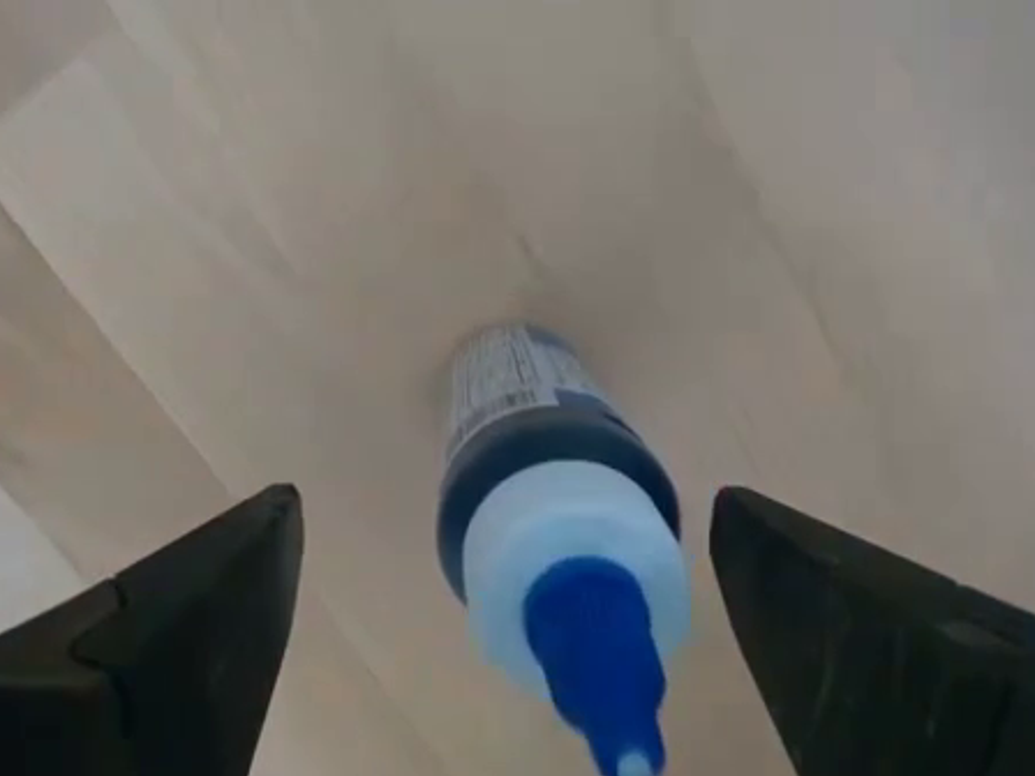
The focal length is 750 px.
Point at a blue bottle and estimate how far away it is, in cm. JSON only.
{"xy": [557, 511], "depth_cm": 8.8}
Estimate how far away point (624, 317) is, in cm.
16.8
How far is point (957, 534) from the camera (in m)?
0.181
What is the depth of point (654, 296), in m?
0.167
